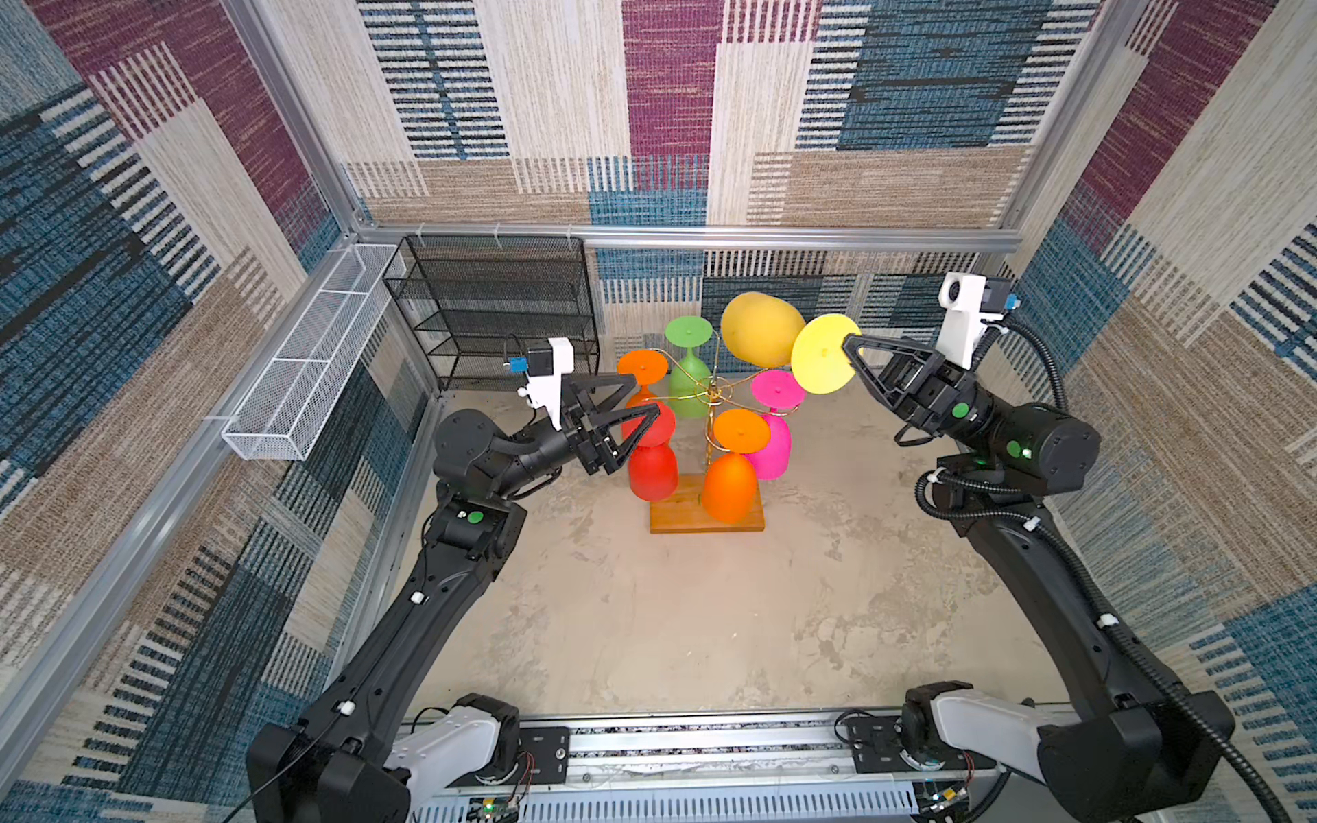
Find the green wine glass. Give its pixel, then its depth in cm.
(689, 396), 77.1 cm
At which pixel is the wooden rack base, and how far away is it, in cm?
(676, 514), 99.4 cm
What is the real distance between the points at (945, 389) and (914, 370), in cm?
3.9
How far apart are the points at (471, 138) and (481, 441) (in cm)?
62.0
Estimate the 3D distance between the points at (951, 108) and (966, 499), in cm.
66.9
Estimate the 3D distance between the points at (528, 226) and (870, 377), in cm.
72.7
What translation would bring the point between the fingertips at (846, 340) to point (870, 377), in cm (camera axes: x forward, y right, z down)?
0.4, 2.4, 3.5
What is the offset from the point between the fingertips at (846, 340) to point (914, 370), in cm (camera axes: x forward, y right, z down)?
0.1, 6.4, 2.8
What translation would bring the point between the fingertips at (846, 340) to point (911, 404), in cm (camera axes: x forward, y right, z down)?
-1.0, 5.6, 6.1
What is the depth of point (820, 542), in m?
0.97
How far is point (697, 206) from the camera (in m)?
0.95
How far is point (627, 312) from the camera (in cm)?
114.8
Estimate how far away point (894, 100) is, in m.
0.82
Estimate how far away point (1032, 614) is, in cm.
47.8
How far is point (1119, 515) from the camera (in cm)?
76.6
